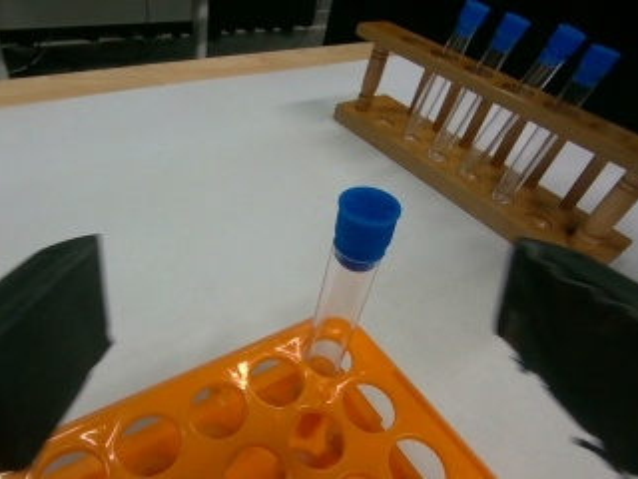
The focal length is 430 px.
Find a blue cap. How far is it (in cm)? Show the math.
Location: (367, 206)
Endpoints: (360, 268), (373, 189)
Span in the image = √((373 − 360)² + (268 − 189)²) = 80 px
Real span ≈ 2.2 cm
Distance from the camera = focal length × real span ÷ span in the image = 430 × 2.2 ÷ 80 = 11.8 cm
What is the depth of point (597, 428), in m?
0.066
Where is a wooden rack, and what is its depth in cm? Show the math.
Location: (545, 216)
Endpoints: (362, 91), (627, 212)
Span in the image = √((627 − 362)² + (212 − 91)²) = 291 px
Real span ≈ 21.4 cm
Distance from the camera = focal length × real span ÷ span in the image = 430 × 21.4 ÷ 291 = 31.6 cm
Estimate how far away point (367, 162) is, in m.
0.358
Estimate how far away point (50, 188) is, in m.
0.281
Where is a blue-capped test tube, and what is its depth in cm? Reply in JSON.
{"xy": [601, 58], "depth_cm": 24.8}
